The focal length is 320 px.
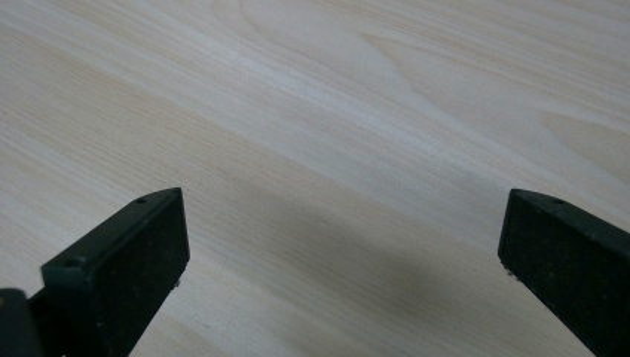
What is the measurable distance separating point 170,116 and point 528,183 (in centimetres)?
16.5

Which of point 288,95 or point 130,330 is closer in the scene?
point 130,330

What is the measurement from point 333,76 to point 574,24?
0.381ft

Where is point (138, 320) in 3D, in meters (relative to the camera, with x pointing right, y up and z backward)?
(-0.038, -0.031, -0.069)

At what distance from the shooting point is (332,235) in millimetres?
138

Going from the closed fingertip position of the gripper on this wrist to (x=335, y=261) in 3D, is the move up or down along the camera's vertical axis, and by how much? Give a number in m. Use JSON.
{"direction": "down", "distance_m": 0.028}

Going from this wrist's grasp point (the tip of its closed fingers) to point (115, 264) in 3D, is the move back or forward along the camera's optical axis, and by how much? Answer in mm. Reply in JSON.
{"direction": "back", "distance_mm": 53}

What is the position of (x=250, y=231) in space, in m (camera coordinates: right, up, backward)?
(-0.028, -0.023, -0.139)

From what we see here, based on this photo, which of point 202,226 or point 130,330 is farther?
point 202,226

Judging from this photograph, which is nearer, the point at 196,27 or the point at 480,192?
the point at 480,192

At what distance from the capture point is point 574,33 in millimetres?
150

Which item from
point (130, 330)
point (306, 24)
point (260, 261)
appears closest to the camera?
point (130, 330)

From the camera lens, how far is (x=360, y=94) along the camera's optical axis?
0.487ft

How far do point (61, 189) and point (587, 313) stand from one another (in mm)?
195

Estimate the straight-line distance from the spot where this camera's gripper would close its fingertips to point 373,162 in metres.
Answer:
0.038

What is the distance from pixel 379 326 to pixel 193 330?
0.076 metres

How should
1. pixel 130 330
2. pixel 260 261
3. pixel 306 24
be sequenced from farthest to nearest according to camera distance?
1. pixel 306 24
2. pixel 260 261
3. pixel 130 330

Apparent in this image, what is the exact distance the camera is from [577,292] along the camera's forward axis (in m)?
0.070

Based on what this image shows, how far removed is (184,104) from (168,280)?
98 mm

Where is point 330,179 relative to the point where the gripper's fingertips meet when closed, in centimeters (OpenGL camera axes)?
(-0.2, 0.6, -3.0)

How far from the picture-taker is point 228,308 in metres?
0.133

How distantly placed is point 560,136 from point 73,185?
223 millimetres

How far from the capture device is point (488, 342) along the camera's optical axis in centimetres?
12.6

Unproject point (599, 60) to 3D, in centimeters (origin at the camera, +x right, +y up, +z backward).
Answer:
(13.1, 5.4, -14.7)

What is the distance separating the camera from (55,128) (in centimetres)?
15.7

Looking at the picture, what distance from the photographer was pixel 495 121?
0.145 metres

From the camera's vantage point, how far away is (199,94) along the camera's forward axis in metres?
0.154
